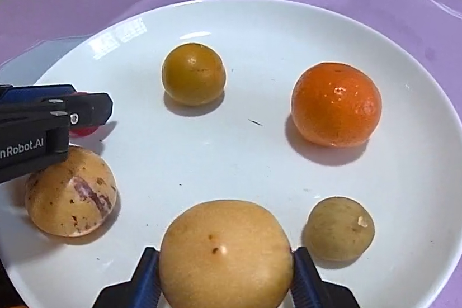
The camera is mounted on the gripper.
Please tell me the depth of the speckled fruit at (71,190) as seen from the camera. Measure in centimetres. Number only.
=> 13.6
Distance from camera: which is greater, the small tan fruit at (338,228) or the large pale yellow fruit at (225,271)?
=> small tan fruit
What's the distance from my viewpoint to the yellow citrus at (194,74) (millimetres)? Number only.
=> 187
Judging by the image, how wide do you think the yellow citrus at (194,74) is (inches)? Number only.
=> 1.5
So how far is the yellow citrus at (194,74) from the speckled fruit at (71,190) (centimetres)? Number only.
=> 9.4
